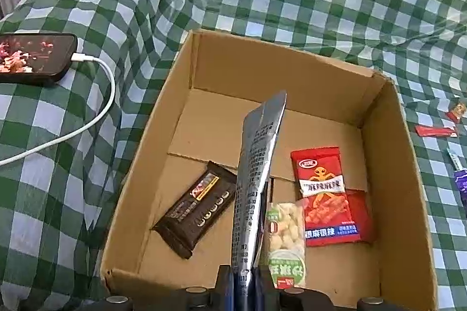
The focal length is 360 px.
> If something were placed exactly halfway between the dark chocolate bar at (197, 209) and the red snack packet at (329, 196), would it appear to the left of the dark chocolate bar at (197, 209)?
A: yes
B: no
B: no
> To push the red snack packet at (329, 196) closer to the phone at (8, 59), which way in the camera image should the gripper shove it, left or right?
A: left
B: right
A: left
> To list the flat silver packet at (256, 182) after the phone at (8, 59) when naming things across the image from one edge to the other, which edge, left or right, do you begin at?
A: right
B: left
B: left
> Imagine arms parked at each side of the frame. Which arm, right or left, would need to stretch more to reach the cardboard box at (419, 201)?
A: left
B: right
A: left
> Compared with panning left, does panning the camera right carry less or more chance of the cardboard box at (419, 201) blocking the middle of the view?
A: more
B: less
A: more
